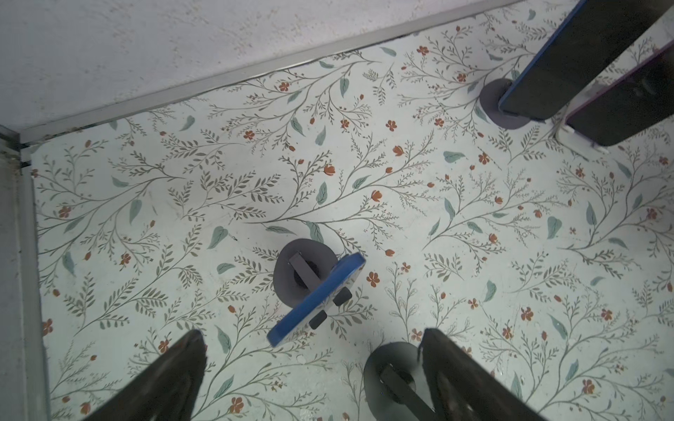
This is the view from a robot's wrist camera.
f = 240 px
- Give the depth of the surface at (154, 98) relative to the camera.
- 368 mm
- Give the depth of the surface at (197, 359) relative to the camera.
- 78 mm
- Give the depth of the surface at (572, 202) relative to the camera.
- 333 mm
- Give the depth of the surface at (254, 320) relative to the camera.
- 289 mm
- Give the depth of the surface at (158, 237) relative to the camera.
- 309 mm
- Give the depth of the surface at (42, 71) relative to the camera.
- 301 mm
